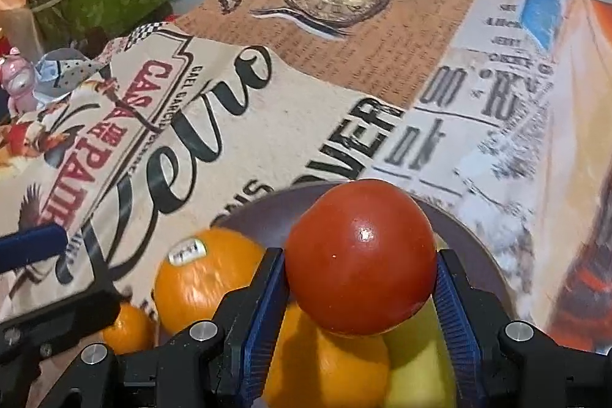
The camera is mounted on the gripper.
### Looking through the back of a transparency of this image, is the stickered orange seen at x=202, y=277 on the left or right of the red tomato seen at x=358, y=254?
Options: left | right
right

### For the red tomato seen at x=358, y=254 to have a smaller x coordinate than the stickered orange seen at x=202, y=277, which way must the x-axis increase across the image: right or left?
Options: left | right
left

